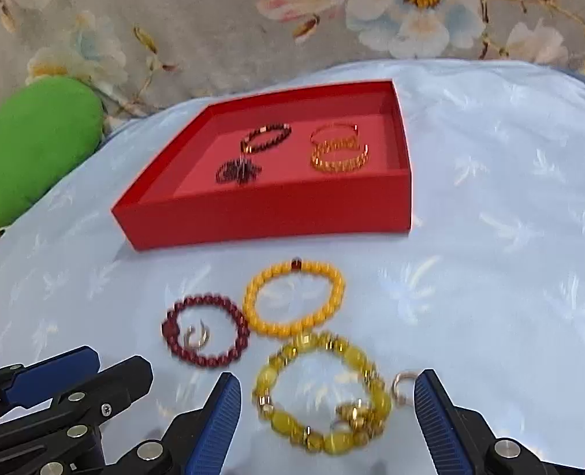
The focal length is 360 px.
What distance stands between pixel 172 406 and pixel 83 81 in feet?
2.451

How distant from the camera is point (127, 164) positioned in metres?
0.489

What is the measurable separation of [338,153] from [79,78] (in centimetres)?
64.3

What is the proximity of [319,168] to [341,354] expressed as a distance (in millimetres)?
201

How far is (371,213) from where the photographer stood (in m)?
0.241

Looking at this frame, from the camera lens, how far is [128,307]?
10.18 inches

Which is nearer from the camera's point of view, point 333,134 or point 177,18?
point 333,134

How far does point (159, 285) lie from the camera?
0.882ft

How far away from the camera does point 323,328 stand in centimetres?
20.4

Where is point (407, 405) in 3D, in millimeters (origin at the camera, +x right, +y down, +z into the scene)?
(57, 82, 156)

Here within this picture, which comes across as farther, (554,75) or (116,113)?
(116,113)

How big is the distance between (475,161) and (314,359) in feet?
0.807

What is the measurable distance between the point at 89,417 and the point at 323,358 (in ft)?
0.419

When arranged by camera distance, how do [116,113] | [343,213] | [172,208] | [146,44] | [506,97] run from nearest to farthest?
1. [343,213]
2. [172,208]
3. [506,97]
4. [146,44]
5. [116,113]

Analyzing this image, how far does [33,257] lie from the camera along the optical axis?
37.3cm

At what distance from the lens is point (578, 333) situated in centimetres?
15.4

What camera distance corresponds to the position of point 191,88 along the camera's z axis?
64.0cm

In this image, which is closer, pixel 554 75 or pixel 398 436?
pixel 398 436

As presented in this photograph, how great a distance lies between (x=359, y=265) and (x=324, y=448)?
12.2 cm

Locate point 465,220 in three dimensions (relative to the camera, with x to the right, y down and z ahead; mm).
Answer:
(129, -16, 247)

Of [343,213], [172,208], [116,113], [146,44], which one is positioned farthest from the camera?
[116,113]

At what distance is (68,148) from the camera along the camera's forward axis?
1.858 feet

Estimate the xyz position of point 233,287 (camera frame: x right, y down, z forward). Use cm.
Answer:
(-4.1, 3.4, 24.7)
